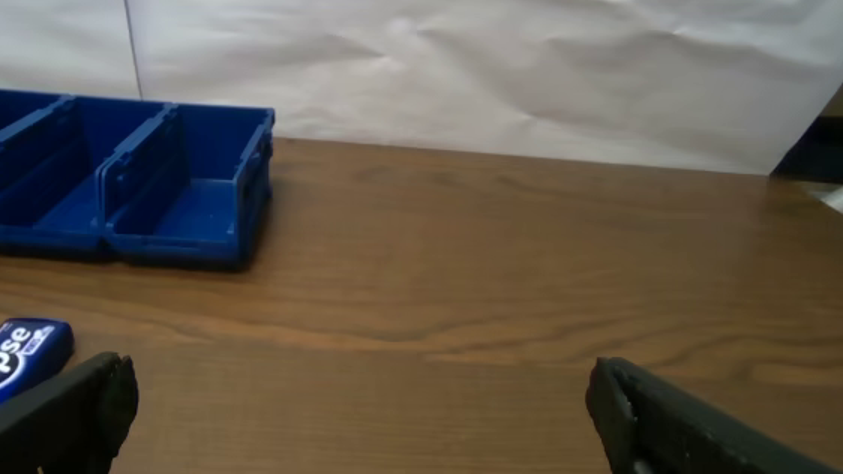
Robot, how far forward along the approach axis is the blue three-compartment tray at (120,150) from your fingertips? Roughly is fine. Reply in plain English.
Roughly 27 cm.
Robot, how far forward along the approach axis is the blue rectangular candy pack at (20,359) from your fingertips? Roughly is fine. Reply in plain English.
Roughly 12 cm.
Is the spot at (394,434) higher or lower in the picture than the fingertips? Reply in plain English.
The spot at (394,434) is lower in the picture.
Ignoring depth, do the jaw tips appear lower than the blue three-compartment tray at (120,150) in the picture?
Yes.
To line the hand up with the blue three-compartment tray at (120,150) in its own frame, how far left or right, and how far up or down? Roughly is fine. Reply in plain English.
Go 19 cm left and 6 cm down.
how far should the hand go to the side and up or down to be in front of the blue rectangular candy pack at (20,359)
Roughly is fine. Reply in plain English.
Slide 19 cm left and 13 cm down.
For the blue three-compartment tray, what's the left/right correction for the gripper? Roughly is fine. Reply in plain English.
About 19 cm left.
